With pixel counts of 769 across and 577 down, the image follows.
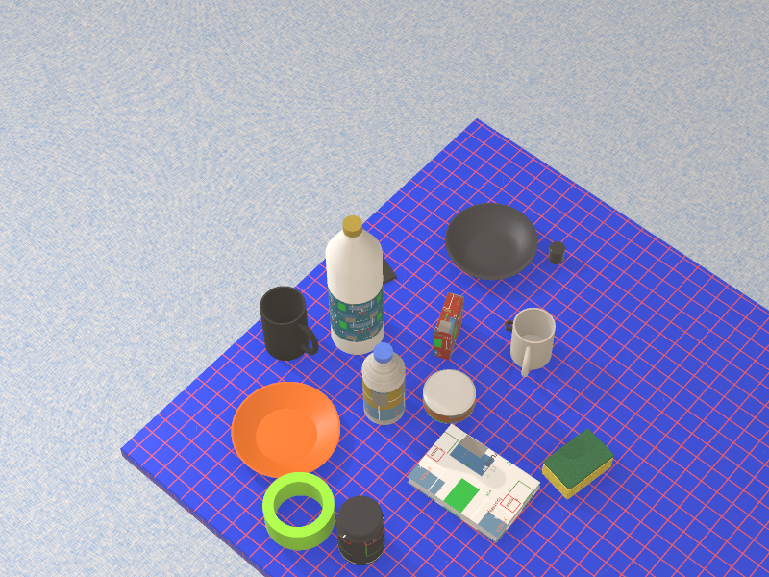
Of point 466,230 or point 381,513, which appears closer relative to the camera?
point 381,513

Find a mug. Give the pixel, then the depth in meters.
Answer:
[532,338], 2.668 meters

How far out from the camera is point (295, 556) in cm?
246.5

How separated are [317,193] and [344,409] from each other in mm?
1314

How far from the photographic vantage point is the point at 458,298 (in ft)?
8.594

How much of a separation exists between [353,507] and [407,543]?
0.134 meters

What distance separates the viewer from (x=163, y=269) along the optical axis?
3.731 meters

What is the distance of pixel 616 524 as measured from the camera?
248.8 centimetres

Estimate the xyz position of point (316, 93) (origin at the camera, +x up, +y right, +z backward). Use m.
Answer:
(0.484, -0.169, -4.015)

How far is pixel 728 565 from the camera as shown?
96.43 inches

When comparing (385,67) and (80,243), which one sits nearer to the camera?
(80,243)

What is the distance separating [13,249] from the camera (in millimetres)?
3766

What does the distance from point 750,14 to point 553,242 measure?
1.673 m

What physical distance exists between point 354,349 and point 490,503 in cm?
35.2

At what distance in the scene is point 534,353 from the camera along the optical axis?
8.522 feet

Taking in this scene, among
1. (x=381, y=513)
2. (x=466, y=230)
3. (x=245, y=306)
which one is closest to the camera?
(x=381, y=513)

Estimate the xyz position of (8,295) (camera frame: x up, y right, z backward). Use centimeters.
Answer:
(-1.7, -86.2, -369.6)

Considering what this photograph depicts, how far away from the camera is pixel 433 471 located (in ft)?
8.260
